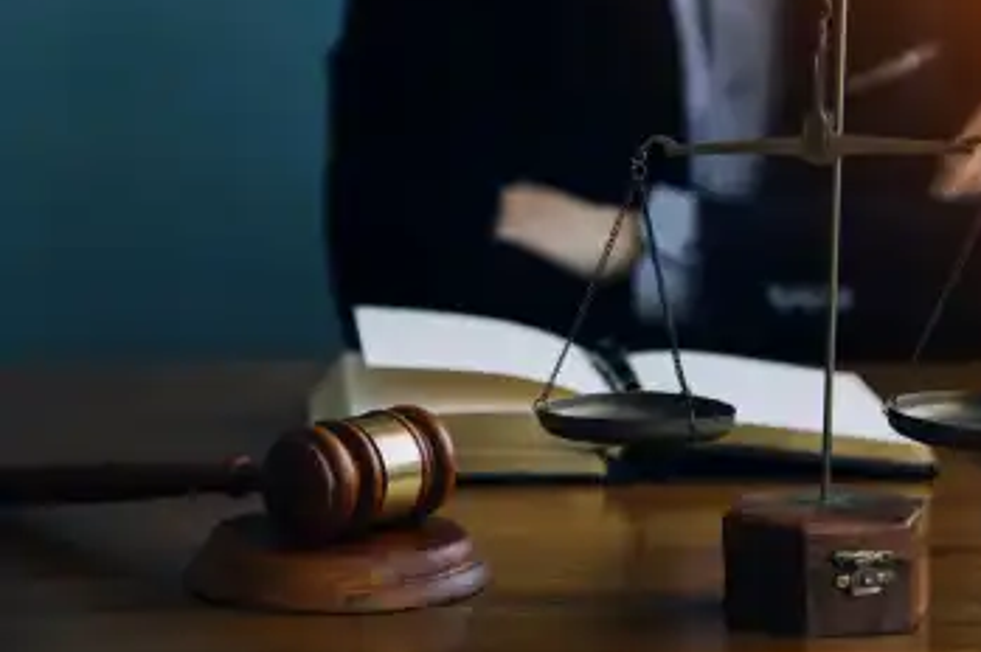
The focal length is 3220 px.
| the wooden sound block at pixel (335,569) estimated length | 0.12 metres |
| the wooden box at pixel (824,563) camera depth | 1.25 metres |
